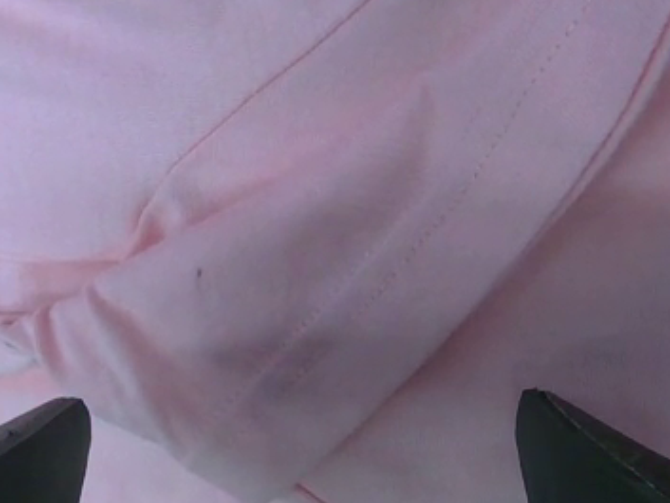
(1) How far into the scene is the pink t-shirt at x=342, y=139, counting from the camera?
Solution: 6.4 inches
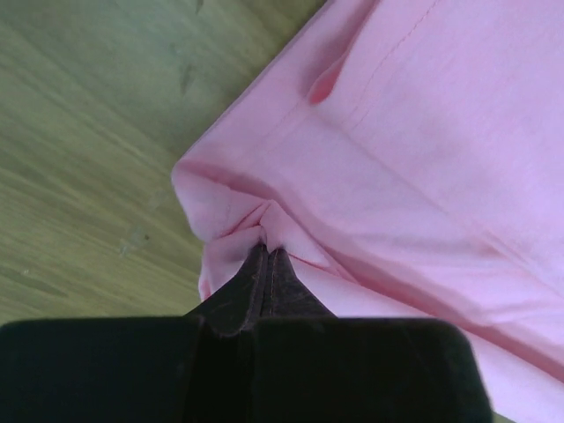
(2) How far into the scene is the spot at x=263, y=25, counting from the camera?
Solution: 4.6 inches
